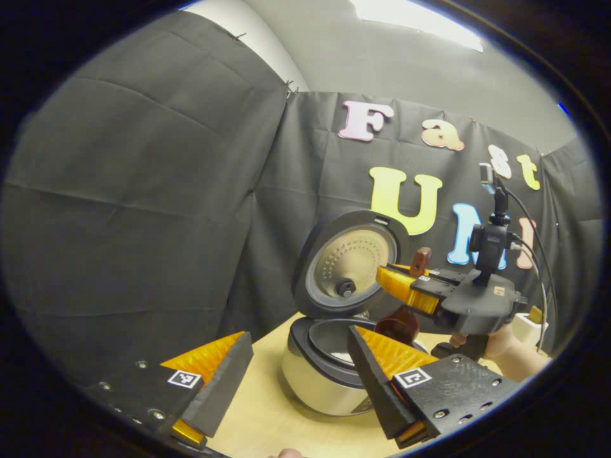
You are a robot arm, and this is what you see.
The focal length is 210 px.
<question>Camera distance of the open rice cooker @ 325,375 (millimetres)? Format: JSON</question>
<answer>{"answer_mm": 200}</answer>
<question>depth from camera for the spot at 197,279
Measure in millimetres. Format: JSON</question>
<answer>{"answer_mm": 644}</answer>
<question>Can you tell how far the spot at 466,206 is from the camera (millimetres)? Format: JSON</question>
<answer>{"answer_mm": 744}</answer>
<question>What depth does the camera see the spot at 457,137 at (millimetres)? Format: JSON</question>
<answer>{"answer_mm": 799}</answer>
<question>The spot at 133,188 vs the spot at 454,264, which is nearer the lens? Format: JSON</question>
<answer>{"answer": "spot at 133,188"}</answer>
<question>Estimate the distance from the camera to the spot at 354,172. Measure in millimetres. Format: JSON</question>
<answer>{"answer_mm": 914}</answer>
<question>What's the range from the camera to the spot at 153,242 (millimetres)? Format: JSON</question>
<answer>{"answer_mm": 493}</answer>
